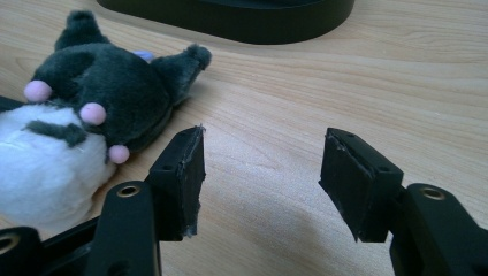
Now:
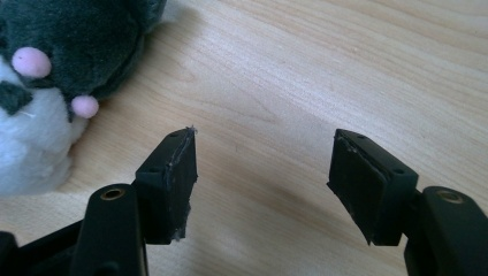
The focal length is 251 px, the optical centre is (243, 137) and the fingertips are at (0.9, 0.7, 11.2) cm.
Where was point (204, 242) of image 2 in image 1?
out of view
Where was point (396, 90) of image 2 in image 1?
[393, 137]
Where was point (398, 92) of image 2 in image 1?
[396, 139]
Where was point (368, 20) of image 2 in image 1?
[355, 87]
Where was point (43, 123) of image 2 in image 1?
[89, 158]
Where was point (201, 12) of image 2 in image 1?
[216, 90]
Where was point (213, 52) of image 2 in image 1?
[223, 116]
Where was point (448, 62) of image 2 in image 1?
[439, 113]
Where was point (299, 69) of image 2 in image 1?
[298, 125]
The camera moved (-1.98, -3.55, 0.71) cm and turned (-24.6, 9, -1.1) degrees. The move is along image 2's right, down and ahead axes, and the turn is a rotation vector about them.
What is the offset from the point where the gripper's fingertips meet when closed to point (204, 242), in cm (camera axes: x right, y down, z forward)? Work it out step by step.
In image 1: out of view, so can't triangulate
Depth by eye: about 12.0 cm
Right of the camera = (x - centre x) * depth / focal length = (204 - 243) * 12.0 / 251 = -1.9 cm
Down from the camera = (y - centre y) * depth / focal length = (242 - 137) * 12.0 / 251 = 5.0 cm
From the fingertips = (right, down, depth) - fingertips = (-1.9, 5.0, 12.0) - (0.9, 0.7, 11.2) = (-2.8, 4.3, 0.8) cm
If I closed now, would that point be between the fingertips? no
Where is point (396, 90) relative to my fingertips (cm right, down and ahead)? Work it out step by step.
In image 1: (393, 137)
Lens distortion: small
Corrected for the turn = (393, 137) rotated by (24.6, -9, 1.1) degrees = (355, 29)
Disparity in y = 29 - 90 = -61 px
Pixels from centre = 29 - 137 = -108 px
Depth = (focal length * move down - pixels from centre * move ahead) / disparity = (251 * (-3.55) - (-108) * 0.71) / (-61) = (-891.05 - (-76.68)) / (-61) = -814.37 / (-61) = 13.4 cm
Right of the camera = (x - centre x) * depth / focal length = (396 - 243) * 13.4 / 251 = 8.2 cm
Down from the camera = (y - centre y) * depth / focal length = (90 - 137) * 13.4 / 251 = -2.5 cm
From the fingertips = (right, down, depth) - fingertips = (8.2, -2.5, 13.4) - (0.9, 0.7, 11.2) = (7.3, -3.2, 2.2) cm
If I closed now, would that point be between the fingertips? no
